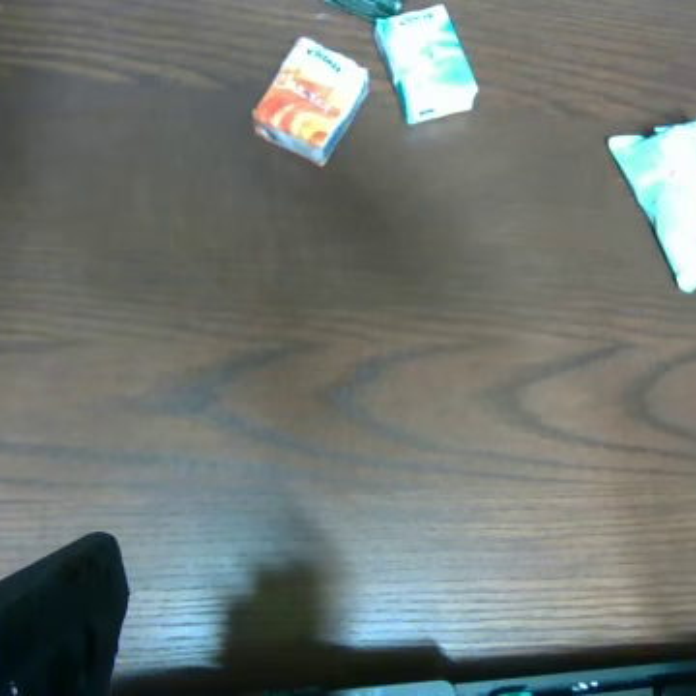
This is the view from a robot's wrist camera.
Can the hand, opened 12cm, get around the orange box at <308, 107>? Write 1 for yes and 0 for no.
1

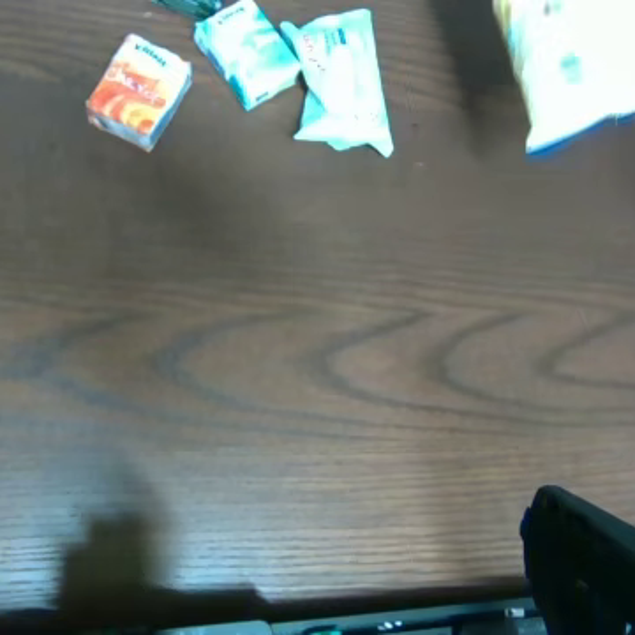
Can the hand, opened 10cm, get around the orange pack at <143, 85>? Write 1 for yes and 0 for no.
1

